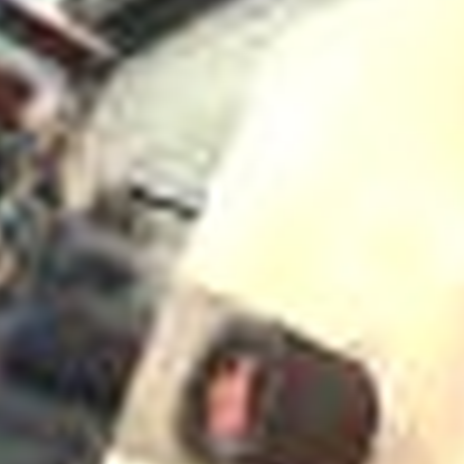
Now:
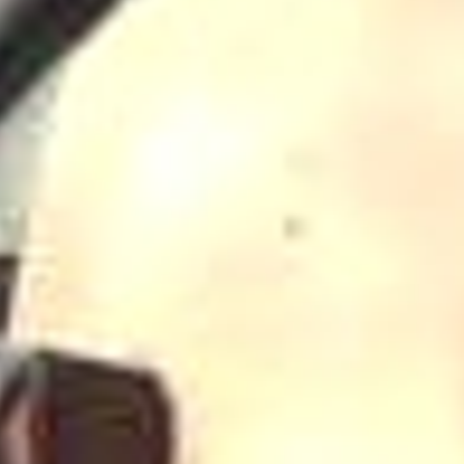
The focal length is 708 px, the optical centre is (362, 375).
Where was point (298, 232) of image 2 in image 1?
out of view
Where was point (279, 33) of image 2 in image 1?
out of view
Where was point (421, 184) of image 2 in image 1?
out of view
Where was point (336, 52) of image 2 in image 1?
out of view
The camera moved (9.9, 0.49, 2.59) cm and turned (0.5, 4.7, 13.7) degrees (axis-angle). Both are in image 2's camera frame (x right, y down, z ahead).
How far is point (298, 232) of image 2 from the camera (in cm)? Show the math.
In image 1: out of view, so can't triangulate
Depth: about 40.2 cm
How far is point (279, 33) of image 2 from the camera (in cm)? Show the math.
In image 1: out of view, so can't triangulate
Depth: about 46.1 cm
